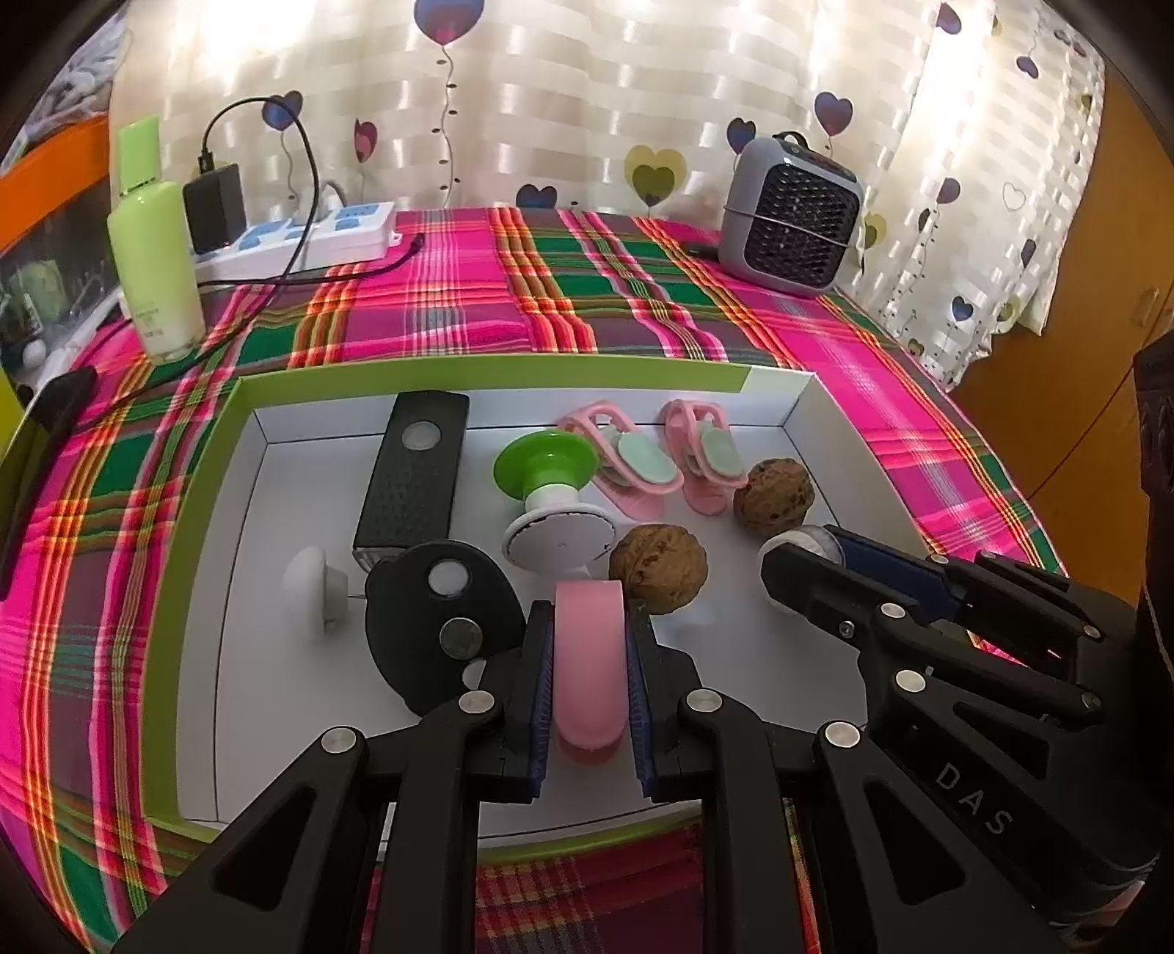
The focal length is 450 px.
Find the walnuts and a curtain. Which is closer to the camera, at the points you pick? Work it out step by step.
Walnuts: at (658, 564), depth ≈ 12.2 cm
Curtain: at (588, 111), depth ≈ 32.5 cm
Comparison: 12.2 < 32.5
Answer: walnuts
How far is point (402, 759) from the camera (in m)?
0.065
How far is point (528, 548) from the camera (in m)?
0.123
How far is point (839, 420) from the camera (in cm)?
16.9
